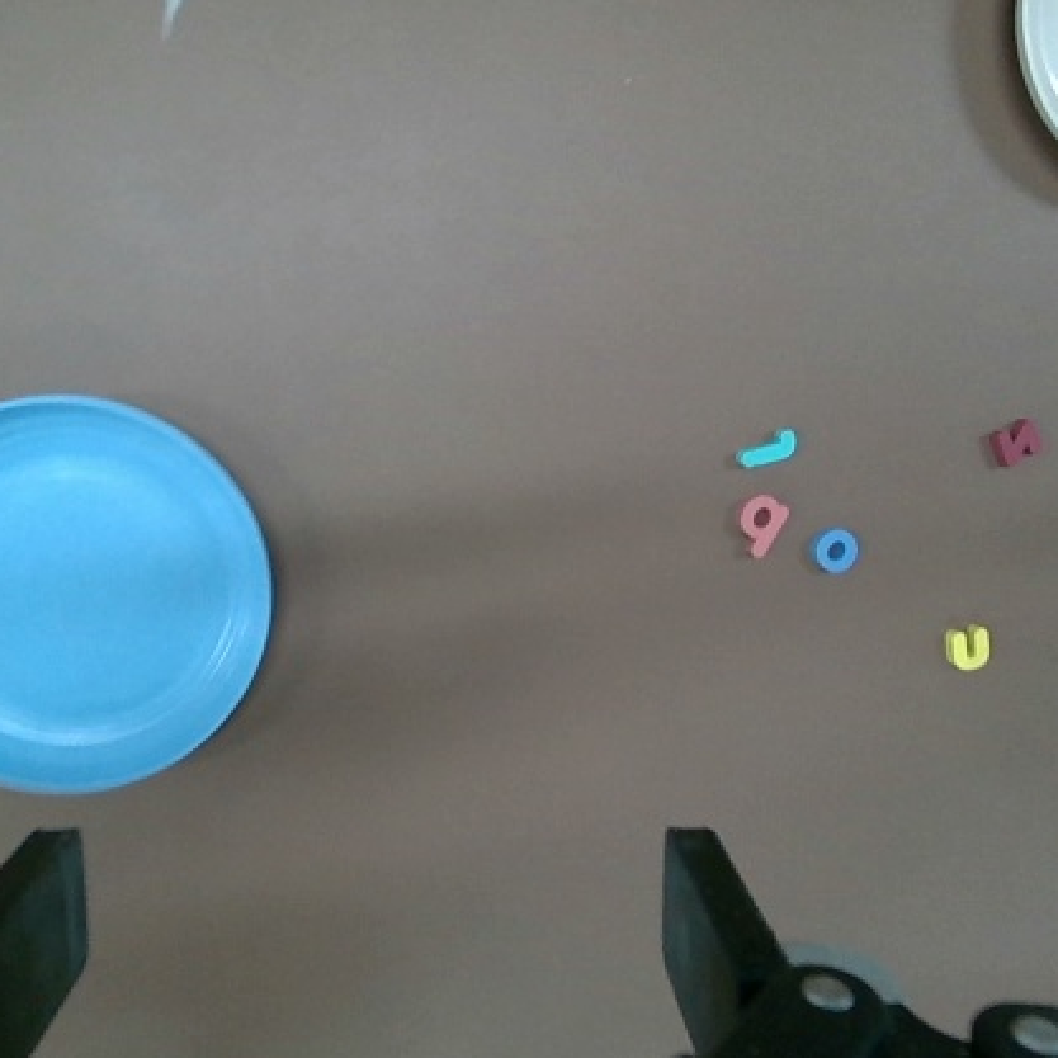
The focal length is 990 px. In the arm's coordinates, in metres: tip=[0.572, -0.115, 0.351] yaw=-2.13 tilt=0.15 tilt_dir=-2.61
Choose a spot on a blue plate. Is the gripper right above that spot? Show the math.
Blue plate: at (62, 582)
Spot straight below the gripper: (328, 493)
Offset right in the picture ≈ -0.134 m
Offset up in the picture ≈ -0.038 m
Picture right, in the arm's axes = (cos(yaw), sin(yaw)) = (cos(-2.13), sin(-2.13)) = (-0.531, -0.848)
Picture up, in the arm's axes = (-sin(yaw), cos(yaw)) = (0.848, -0.531)
Move = offset right × picture right + offset up × picture up = -0.134 × (-0.531, -0.848) + (-0.038) × (0.848, -0.531) = (0.039, 0.134) m
Goal = tip + move = (0.572, -0.115) + (0.039, 0.134) = (0.611, 0.019) m
Length of the move = √(0.039² + 0.134²) = 0.140 m
Lined up (within 0.02 m)? 0.140 ≥ 0.02, so no
